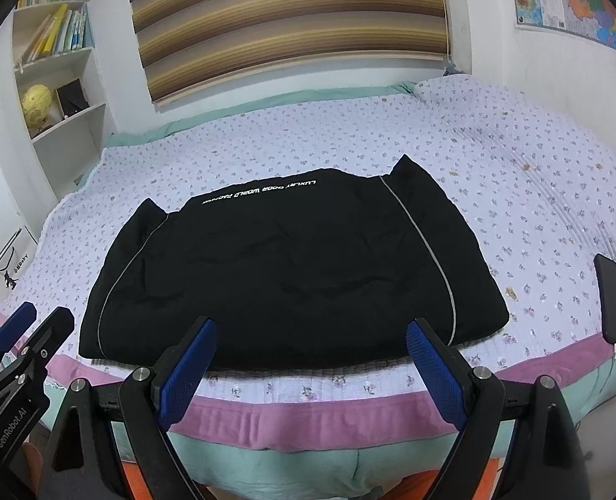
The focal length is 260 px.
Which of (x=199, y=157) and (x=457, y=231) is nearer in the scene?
(x=457, y=231)

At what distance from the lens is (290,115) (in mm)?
882

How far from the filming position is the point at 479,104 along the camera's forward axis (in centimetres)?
58.1

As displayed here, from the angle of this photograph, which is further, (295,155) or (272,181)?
(295,155)

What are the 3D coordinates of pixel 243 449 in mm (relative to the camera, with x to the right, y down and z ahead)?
(-64, 194, 190)

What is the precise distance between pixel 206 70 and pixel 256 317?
1.125 metres

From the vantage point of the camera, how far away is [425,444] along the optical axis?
16.7cm

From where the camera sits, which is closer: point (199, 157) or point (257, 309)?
point (257, 309)

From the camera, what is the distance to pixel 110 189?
77.4cm

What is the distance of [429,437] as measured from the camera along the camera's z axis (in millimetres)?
169

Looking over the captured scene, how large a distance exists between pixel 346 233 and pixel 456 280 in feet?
0.419

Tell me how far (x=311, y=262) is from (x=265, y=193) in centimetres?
14.3

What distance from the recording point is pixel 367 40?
789 mm

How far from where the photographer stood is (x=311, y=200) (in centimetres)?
32.4

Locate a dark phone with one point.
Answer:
(612, 302)

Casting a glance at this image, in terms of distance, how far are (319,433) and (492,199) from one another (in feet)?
1.549

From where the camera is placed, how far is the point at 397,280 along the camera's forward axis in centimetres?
23.3

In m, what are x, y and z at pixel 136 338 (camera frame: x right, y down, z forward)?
(-0.187, 0.095, 0.223)
